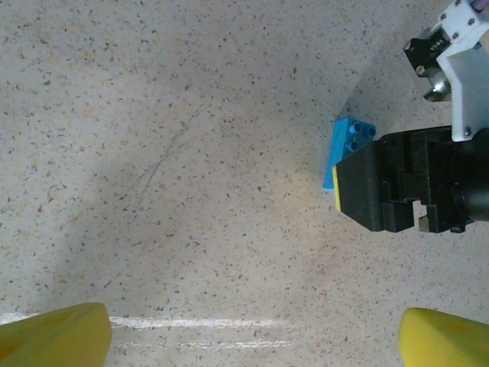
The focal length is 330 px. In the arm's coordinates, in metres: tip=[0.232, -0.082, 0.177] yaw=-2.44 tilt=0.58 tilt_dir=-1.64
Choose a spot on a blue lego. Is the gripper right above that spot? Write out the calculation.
Blue lego: at (353, 133)
Where the gripper would land: (161, 235)
Offset right in the picture ≈ 0.156 m
Offset up in the picture ≈ 0.081 m
Picture right, in the arm's axes = (cos(yaw), sin(yaw)) = (cos(-2.44), sin(-2.44)) = (-0.764, -0.645)
Picture up, in the arm's axes = (-sin(yaw), cos(yaw)) = (0.645, -0.764)
Move = offset right · picture right + offset up · picture up = 0.156 · (-0.764, -0.645) + 0.081 · (0.645, -0.764) = (-0.067, -0.163) m
Goal = tip + move = (0.232, -0.082) + (-0.067, -0.163) = (0.165, -0.245) m
Distance to move = √((-0.067)² + (-0.163)²) = 0.176 m
Lined up (within 0.02 m)? 0.176 ≥ 0.02, so no
